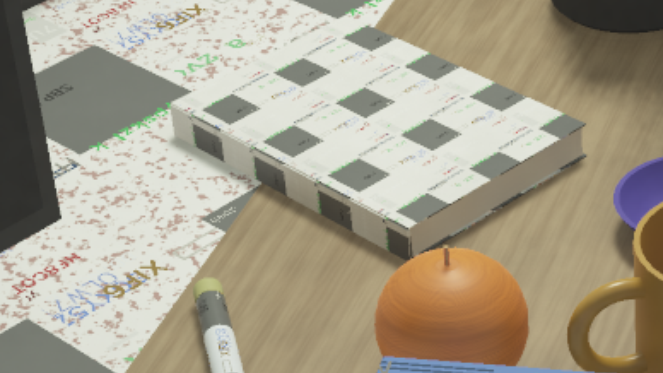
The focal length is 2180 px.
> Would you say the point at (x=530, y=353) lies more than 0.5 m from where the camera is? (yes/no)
yes
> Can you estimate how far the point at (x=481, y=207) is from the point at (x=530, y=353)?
0.12 m
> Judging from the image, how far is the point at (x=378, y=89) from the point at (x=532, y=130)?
0.10 m
